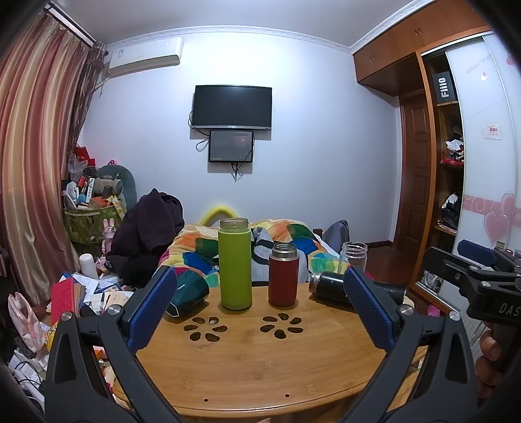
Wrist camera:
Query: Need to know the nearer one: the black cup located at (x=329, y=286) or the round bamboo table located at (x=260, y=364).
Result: Going with the round bamboo table.
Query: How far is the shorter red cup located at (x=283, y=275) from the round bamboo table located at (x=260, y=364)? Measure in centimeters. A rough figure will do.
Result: approx 18cm
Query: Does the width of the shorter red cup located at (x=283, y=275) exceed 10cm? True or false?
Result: false
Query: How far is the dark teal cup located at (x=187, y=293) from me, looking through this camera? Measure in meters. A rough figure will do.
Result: That's 0.33m.
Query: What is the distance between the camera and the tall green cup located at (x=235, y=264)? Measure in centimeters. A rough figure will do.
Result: I'd estimate 35cm.
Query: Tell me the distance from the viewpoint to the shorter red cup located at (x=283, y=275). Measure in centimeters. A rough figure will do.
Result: Looks like 37cm.
